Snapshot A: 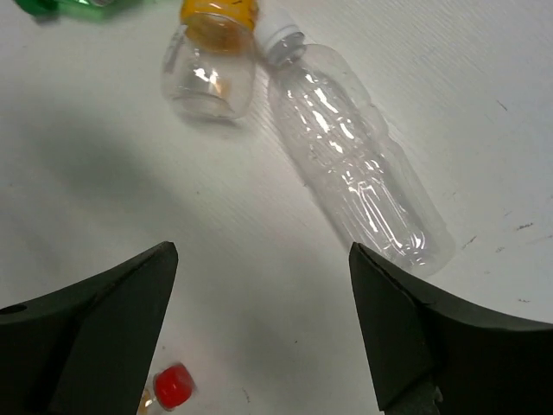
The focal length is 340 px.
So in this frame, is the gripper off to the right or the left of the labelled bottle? left
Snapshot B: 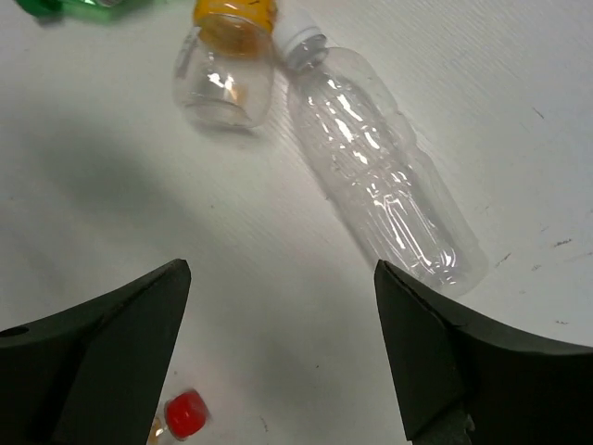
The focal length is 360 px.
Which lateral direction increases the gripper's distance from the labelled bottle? left
